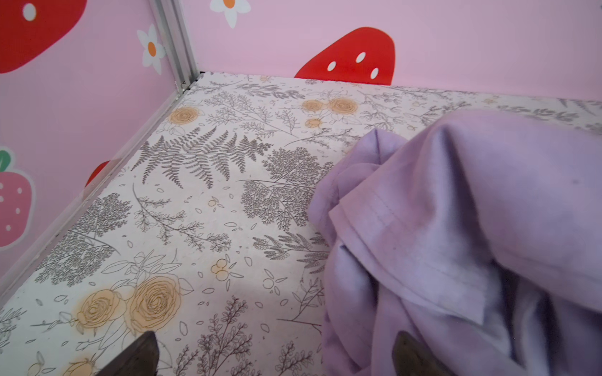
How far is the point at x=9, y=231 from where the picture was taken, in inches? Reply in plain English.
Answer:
Along the camera's viewing axis, the point at x=9, y=231 is 8.0 in out.
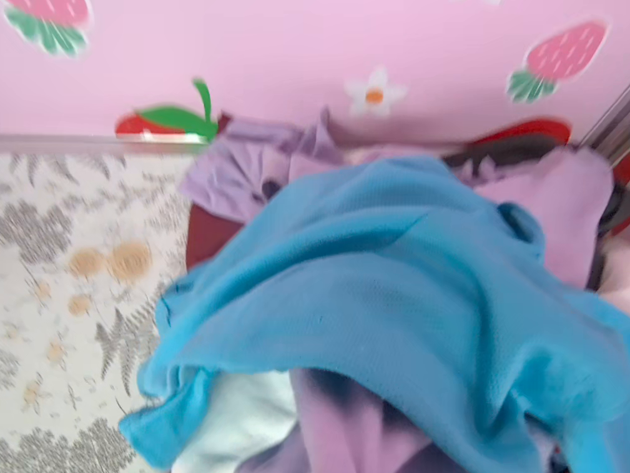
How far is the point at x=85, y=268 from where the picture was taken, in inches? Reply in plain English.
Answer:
Along the camera's viewing axis, the point at x=85, y=268 is 16.6 in out.
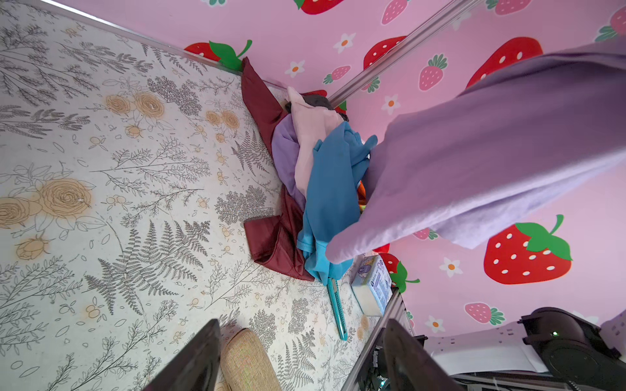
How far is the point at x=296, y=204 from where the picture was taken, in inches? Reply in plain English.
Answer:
Along the camera's viewing axis, the point at x=296, y=204 is 19.4 in out.
